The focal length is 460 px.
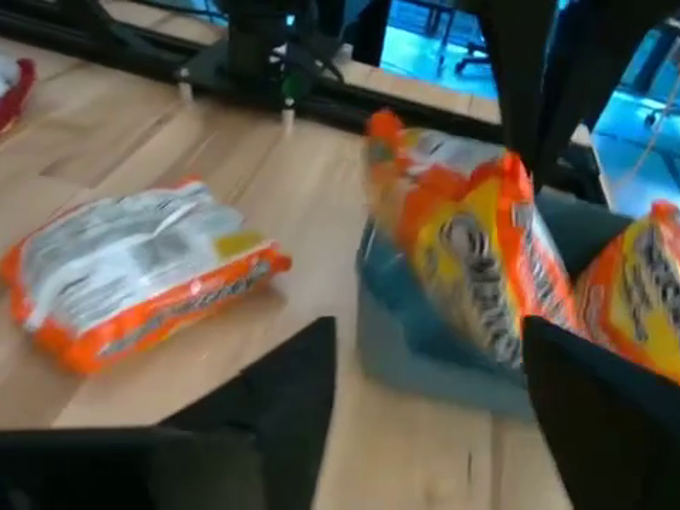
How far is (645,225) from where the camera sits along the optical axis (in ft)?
0.88

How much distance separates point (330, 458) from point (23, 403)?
0.15 metres

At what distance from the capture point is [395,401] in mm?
268

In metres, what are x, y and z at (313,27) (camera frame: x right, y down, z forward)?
(-0.031, -0.278, 0.566)

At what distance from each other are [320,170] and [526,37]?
294 mm

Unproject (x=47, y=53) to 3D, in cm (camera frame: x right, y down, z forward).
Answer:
(-29.7, -20.7, 50.3)

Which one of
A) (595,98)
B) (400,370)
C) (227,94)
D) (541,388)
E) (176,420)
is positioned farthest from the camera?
(227,94)

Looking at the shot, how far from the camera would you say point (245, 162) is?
417 millimetres

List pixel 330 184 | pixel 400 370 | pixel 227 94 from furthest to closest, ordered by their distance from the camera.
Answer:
1. pixel 227 94
2. pixel 330 184
3. pixel 400 370

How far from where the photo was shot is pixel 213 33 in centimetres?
60.4

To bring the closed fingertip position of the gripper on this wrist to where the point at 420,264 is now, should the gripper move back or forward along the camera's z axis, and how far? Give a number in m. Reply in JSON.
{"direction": "forward", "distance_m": 0.077}

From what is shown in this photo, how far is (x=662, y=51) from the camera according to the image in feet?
9.17

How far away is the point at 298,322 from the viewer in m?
0.30

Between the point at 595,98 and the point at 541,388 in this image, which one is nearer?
the point at 541,388

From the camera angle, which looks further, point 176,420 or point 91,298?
point 91,298

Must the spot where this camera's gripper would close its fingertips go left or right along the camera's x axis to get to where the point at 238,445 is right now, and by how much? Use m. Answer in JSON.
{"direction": "left", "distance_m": 0.034}

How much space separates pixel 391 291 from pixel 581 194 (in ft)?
1.08

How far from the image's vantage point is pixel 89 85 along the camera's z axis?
47.1 cm

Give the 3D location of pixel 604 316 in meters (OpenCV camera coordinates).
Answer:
(0.158, 0.037, 0.257)

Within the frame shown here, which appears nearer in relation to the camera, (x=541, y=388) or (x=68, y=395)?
(x=541, y=388)

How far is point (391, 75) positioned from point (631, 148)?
2513 mm

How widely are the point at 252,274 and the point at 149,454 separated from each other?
0.848ft

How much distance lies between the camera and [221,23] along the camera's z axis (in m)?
0.63

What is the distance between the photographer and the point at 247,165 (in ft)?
1.36

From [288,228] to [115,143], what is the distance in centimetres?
17.2

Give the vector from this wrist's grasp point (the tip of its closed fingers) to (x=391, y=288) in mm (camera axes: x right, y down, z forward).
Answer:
(2, -2, 113)

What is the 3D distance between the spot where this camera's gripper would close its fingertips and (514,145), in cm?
8.9
